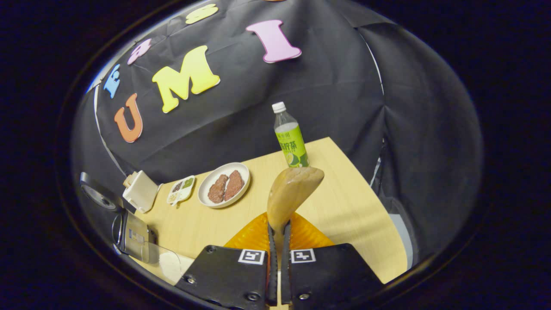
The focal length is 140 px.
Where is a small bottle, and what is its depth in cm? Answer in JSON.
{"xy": [286, 127], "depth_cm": 31.4}
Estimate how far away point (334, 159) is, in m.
0.388
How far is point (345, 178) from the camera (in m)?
0.314
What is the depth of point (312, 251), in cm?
6.3
